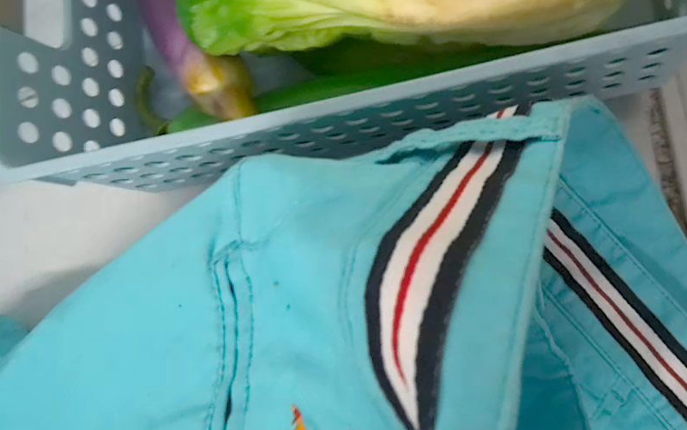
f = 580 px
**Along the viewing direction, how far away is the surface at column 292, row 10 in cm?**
About 21.6 cm.

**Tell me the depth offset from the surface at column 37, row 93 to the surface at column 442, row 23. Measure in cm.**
About -8.0 cm.

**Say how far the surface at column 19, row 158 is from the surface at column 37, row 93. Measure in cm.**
About 2.9 cm.

